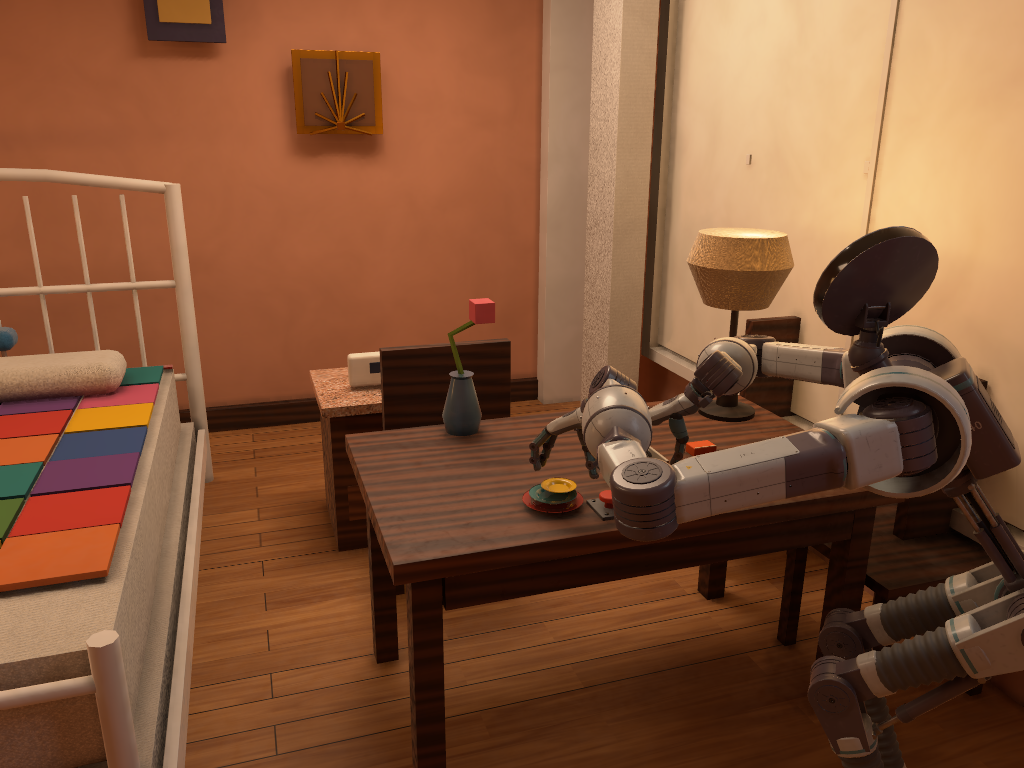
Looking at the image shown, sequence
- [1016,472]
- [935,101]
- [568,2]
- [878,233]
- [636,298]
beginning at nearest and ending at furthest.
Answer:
[878,233], [1016,472], [935,101], [636,298], [568,2]

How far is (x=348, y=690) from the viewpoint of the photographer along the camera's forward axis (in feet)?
8.042

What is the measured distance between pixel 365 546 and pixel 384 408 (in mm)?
841

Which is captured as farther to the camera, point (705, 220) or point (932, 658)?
point (705, 220)

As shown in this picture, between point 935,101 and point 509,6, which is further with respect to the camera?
point 509,6

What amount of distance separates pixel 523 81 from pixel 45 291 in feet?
8.698

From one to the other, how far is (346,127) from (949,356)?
3.283 meters

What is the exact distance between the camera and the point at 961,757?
2.205 meters

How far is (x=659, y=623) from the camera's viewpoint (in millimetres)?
2792

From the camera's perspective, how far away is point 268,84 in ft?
13.567

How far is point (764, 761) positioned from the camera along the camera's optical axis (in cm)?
218.7

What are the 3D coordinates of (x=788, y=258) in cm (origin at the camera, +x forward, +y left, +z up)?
(239.9, -81.6, 37.0)

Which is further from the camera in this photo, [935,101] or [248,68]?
[248,68]

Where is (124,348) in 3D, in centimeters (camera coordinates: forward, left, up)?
(428.3, 204.1, 18.7)

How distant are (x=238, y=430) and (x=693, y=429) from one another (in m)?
2.910

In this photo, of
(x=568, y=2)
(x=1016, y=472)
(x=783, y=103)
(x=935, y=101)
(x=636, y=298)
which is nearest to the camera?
(x=1016, y=472)

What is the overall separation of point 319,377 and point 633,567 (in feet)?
6.103

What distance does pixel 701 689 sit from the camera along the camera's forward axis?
2465mm

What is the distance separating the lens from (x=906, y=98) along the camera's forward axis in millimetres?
2540

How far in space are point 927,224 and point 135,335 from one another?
3.722 meters

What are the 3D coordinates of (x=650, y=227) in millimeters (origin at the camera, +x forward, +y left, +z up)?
(4105, -699, 790)

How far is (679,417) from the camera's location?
189.3cm

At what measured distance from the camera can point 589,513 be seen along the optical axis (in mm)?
1950
